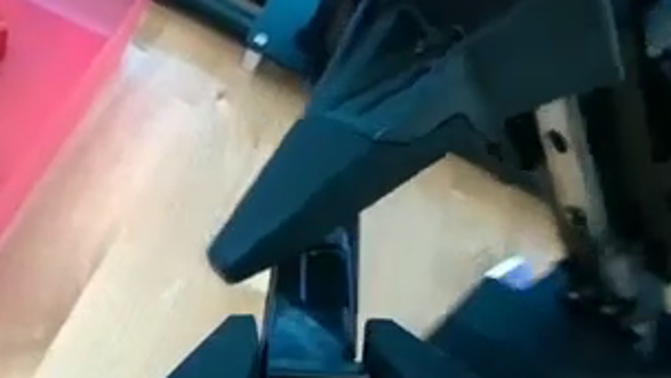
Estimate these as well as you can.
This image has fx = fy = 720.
(1) Depth estimate for pixel (x=272, y=370), please. In millimetres, please. Number only.
Solution: 91
(2) checking depth order, pixel (x=73, y=350) or pixel (x=336, y=217) nearer the camera?
Solution: pixel (x=336, y=217)
(3) Tell which is farther away: pixel (x=296, y=352) or pixel (x=175, y=138).
Solution: pixel (x=175, y=138)
(4) Determine whether pixel (x=480, y=96) is located at a distance greater than 200 millimeters from the camera.
Solution: No
(5) does the camera sit more than 200 millimeters from pixel (x=29, y=189)
Solution: Yes
